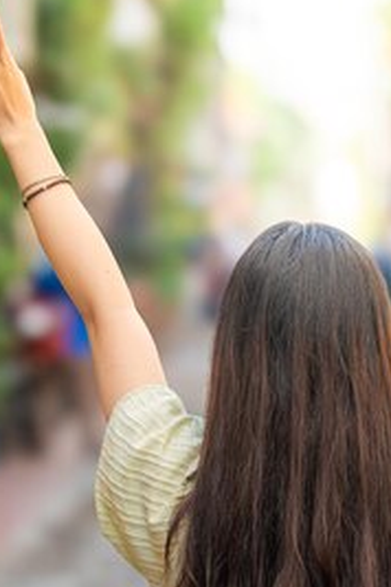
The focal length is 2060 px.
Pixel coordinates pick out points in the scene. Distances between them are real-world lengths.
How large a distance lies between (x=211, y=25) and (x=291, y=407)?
35.2 meters

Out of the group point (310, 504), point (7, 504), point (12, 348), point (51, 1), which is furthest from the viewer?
point (51, 1)

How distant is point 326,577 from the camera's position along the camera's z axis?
7.87 ft

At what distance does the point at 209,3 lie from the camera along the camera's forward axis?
121 feet

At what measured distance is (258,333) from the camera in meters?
2.45

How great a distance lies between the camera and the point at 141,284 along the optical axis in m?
30.4

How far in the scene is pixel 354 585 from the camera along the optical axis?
2.39 metres

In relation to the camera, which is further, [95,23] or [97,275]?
[95,23]

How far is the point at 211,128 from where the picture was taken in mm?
69039

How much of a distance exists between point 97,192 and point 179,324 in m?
7.05

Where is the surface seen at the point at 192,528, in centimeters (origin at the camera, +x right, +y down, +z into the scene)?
(0, 28, 246)

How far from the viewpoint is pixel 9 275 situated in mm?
17616

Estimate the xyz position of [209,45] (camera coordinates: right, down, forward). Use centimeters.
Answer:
(26, -448, 3768)

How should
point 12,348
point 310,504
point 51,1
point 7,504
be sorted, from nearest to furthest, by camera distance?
point 310,504
point 7,504
point 12,348
point 51,1

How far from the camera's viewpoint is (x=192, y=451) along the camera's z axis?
2569 millimetres

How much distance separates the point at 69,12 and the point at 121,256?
1212 cm

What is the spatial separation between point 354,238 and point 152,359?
37 cm

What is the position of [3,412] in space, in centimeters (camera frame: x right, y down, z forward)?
(-170, 105, 1826)

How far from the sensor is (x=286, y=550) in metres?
2.39

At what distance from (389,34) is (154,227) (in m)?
27.7

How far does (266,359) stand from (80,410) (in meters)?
17.1

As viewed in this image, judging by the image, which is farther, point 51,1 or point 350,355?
point 51,1

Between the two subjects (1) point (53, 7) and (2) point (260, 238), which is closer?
(2) point (260, 238)
